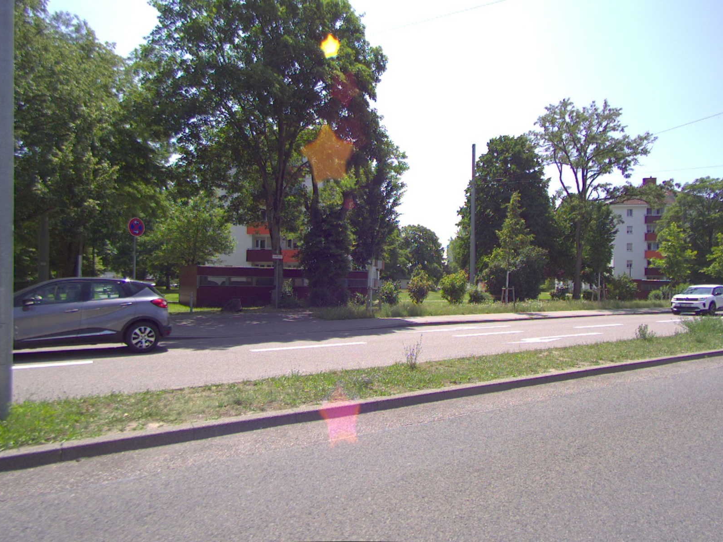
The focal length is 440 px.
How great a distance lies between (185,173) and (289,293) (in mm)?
7497

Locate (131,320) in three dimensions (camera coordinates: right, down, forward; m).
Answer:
(-4.79, 1.00, 9.12)

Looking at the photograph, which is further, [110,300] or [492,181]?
[492,181]

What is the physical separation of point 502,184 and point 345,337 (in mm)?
27873

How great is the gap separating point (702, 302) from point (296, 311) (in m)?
22.3

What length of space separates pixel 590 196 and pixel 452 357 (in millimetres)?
29005

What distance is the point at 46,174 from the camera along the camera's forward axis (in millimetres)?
15325

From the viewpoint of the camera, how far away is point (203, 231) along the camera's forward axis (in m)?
30.4

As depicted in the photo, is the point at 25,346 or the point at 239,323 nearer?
the point at 25,346

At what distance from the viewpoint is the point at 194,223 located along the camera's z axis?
100ft

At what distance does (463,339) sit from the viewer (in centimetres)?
1096

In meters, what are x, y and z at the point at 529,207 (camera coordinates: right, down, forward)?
(13.16, -4.75, 35.23)

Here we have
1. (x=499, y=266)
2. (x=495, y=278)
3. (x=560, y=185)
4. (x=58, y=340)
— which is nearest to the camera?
(x=58, y=340)

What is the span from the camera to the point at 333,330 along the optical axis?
13.1 metres

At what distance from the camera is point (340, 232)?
2477 cm

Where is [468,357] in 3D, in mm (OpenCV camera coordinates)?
(1821, 1415, 7658)

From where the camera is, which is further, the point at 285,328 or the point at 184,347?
the point at 285,328

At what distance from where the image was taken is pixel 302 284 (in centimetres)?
2727

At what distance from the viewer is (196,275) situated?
78.2 ft

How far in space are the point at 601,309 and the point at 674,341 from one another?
15.4m

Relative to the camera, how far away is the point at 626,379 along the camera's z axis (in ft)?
22.3

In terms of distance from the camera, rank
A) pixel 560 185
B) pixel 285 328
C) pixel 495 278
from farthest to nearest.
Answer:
pixel 560 185
pixel 495 278
pixel 285 328

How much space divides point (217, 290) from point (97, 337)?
15.8 metres
